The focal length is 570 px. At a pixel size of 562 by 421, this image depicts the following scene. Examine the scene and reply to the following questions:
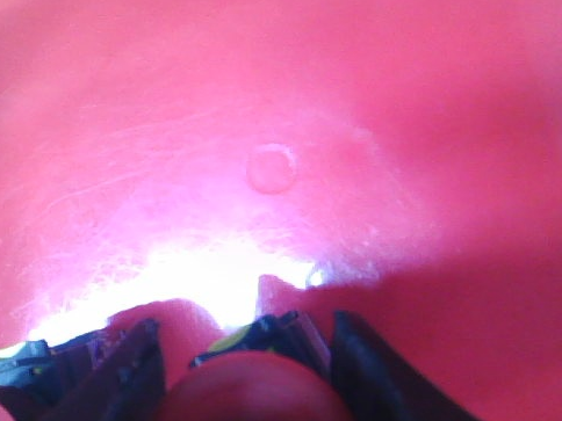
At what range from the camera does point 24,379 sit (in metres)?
0.137

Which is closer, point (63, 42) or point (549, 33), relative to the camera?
point (549, 33)

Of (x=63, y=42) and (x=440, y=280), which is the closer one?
(x=440, y=280)

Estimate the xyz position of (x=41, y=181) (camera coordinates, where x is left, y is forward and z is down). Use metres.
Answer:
(0.082, 0.192, -0.010)

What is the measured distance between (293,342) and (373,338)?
0.064m

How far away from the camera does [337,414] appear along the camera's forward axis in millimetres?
93

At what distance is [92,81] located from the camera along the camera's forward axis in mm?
190

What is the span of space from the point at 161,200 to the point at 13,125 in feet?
0.199

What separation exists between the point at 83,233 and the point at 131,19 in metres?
0.074

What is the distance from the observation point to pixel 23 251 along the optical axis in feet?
0.627

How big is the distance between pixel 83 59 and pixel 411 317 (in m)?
0.135

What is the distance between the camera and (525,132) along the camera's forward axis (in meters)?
0.168

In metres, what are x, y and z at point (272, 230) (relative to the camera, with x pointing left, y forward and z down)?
(0.003, 0.178, 0.006)

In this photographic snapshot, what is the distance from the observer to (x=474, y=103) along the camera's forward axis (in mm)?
171

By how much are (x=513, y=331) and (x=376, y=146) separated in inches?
2.54

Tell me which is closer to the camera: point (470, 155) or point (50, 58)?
point (470, 155)

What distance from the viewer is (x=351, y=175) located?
0.175 meters

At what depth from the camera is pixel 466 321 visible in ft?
0.551

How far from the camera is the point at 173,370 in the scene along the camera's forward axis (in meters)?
0.181

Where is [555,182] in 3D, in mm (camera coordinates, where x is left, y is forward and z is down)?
(-76, 166, -8)
